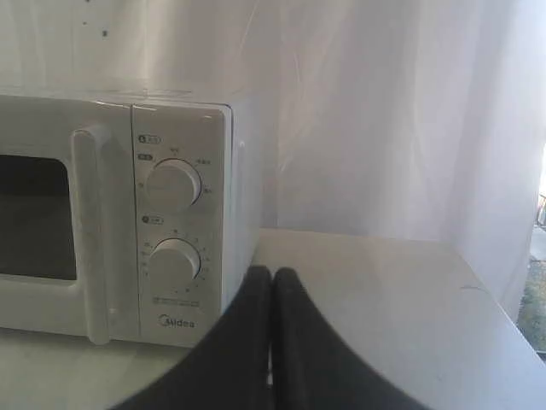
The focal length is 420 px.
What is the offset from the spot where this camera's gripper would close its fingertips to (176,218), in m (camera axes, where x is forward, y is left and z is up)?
(0.250, 0.084, 0.005)

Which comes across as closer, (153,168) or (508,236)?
(153,168)

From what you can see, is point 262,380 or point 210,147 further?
point 210,147

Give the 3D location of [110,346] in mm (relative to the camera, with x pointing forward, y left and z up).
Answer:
(435, 166, -162)

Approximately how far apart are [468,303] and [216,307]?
32.9 cm

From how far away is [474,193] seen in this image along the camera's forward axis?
73.1 cm

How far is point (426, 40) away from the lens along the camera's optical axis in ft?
2.280

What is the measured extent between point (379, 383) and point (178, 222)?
0.321 metres

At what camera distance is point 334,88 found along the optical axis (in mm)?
731

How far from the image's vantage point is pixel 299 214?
78.4 centimetres

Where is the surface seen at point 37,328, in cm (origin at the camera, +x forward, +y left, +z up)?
(42.5, 23.4, -14.1)

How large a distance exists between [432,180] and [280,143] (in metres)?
0.274

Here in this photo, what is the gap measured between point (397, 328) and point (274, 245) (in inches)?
10.18

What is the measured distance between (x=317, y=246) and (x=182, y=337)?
32.3 centimetres

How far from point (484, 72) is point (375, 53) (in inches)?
6.87

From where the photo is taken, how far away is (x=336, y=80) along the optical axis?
2.388 ft

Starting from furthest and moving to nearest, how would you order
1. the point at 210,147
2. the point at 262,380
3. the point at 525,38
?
1. the point at 525,38
2. the point at 210,147
3. the point at 262,380

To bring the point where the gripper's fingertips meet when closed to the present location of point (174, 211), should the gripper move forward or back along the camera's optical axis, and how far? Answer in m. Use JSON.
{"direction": "forward", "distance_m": 0.237}

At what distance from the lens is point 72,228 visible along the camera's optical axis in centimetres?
39.7

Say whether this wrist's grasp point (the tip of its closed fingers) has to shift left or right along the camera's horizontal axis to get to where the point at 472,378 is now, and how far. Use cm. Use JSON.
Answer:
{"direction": "right", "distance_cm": 19.0}

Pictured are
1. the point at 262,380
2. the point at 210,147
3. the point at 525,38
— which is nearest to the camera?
the point at 262,380

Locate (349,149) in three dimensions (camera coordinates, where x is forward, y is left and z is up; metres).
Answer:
(0.746, -0.137, 0.068)

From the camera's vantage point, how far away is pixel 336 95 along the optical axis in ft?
2.402

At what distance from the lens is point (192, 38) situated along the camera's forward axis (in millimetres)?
746

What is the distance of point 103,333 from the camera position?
39.8cm

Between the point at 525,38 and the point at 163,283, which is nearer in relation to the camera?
the point at 163,283

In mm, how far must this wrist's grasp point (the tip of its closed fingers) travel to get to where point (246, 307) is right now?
30
